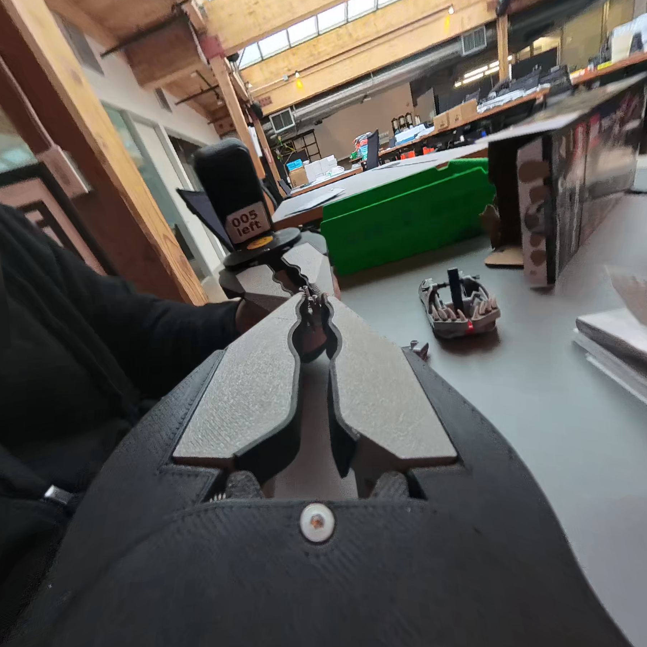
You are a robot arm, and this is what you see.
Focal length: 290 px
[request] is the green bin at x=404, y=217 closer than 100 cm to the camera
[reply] yes
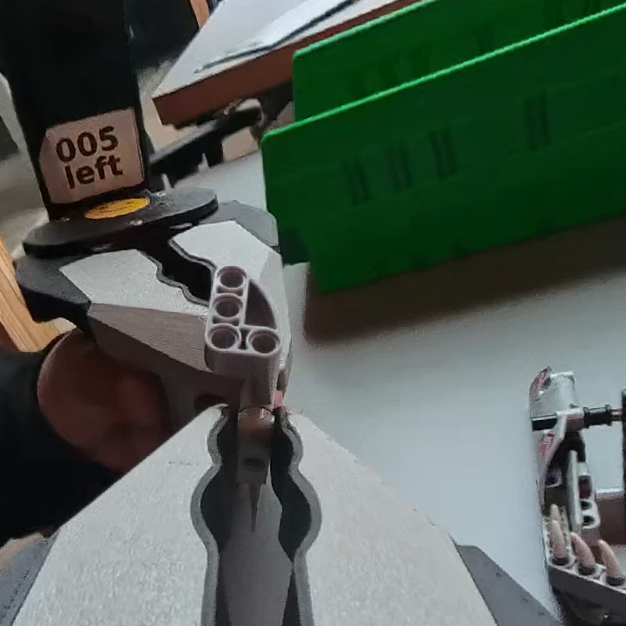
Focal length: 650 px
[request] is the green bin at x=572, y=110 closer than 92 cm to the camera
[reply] yes
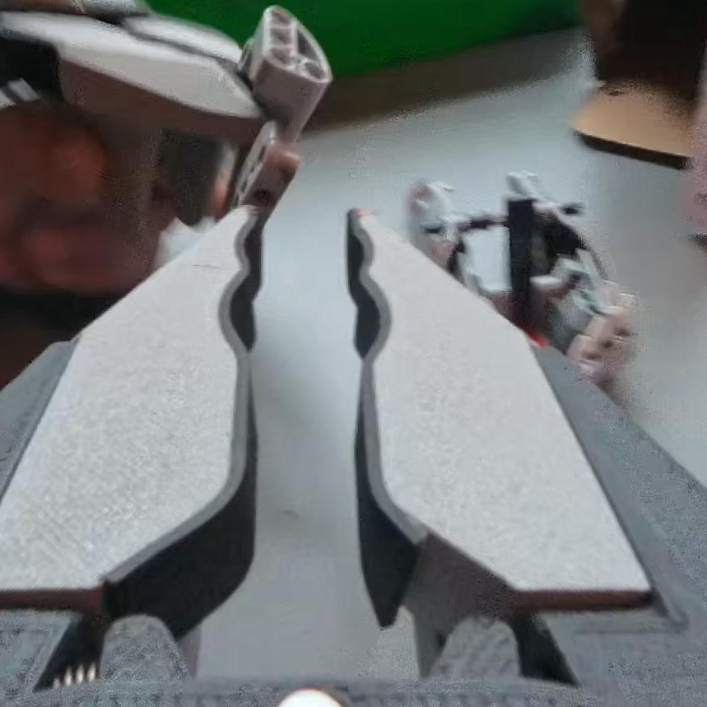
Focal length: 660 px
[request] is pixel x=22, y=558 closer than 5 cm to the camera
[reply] no
